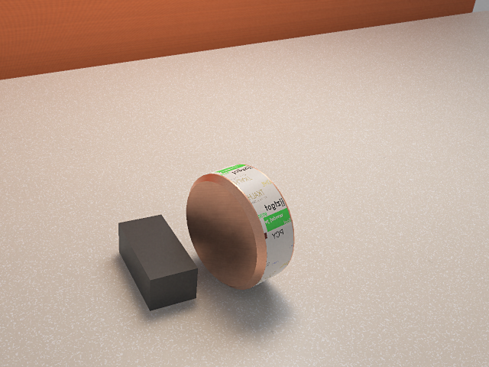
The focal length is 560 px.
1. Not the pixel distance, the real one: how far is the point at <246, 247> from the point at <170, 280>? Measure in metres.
About 0.056 m.
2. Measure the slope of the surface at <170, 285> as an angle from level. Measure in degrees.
About 90°.
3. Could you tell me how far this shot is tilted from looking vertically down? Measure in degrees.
About 60°.
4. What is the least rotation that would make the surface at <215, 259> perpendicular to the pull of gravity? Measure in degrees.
About 90°.
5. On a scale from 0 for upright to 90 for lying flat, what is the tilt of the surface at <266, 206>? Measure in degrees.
About 51°.
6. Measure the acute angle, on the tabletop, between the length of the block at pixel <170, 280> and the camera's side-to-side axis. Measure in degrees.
About 62°.
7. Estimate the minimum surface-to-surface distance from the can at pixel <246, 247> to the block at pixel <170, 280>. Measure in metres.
About 0.011 m.
